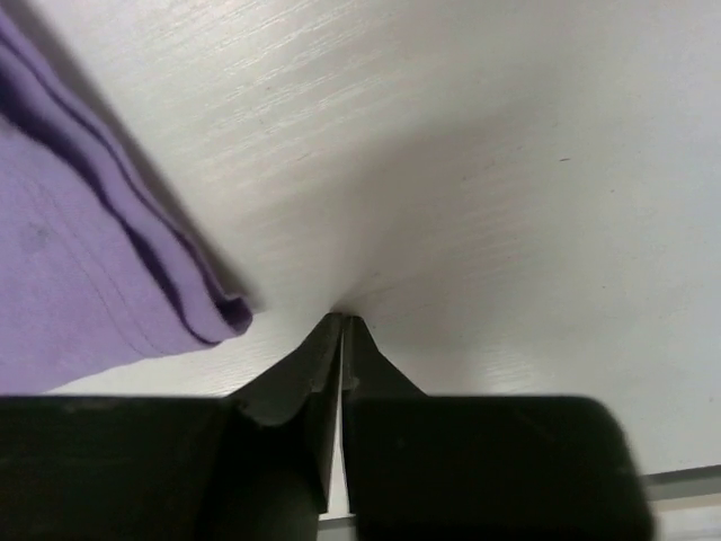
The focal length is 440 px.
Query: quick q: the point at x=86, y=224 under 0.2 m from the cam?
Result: Yes
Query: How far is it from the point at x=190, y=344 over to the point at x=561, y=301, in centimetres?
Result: ~12 cm
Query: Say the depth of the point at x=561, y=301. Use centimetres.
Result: ~14 cm
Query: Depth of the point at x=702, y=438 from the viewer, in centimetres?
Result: ~20 cm
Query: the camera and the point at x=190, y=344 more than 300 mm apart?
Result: No
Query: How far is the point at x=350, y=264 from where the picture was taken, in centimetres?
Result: ~14 cm
